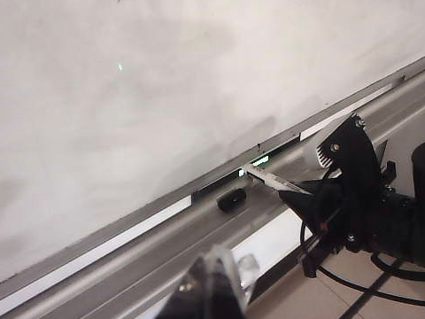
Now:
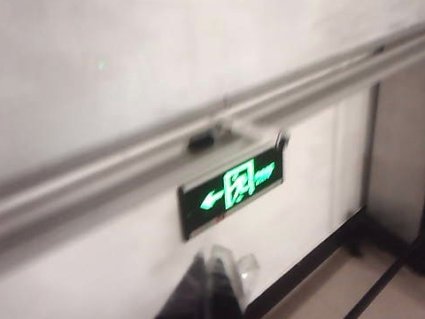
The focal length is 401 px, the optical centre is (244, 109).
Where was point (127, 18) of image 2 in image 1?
[164, 84]
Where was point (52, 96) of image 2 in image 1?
[77, 177]
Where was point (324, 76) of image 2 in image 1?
[363, 104]
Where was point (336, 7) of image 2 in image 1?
[386, 32]
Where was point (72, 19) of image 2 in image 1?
[102, 97]
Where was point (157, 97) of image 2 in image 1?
[189, 156]
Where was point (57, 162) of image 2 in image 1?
[79, 238]
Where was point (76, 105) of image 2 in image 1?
[102, 182]
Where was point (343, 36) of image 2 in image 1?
[388, 60]
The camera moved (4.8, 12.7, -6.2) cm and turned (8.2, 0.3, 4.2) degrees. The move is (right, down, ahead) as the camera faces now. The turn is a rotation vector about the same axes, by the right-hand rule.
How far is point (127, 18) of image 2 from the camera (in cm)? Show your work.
Same point in image 1: (164, 84)
Lens distortion: small
With the camera's turn undone = (164, 84) rotated by (-8.2, -0.3, -4.2) degrees = (162, 147)
Shift in y = 147 − 18 = 129 px
Pixels from centre = 147 − 109 = 38 px
Depth = (focal length × move down − pixels from centre × move ahead) / shift = (401 × 12.7 − 38 × (-6.2)) / 129 = (5092.7 − (-235.6)) / 129 = 5328.3 / 129 = 41.3 cm
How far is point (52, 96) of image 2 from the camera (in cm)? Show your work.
Same point in image 1: (77, 177)
Lens distortion: small
With the camera's turn undone = (77, 177) rotated by (-8.2, -0.3, -4.2) degrees = (76, 251)
Shift in y = 251 − 96 = 155 px
Pixels from centre = 251 − 109 = 142 px
Depth = (focal length × move down − pixels from centre × move ahead) / shift = (401 × 12.7 − 142 × (-6.2)) / 155 = (5092.7 − (-880.4)) / 155 = 5973.1 / 155 = 38.5 cm
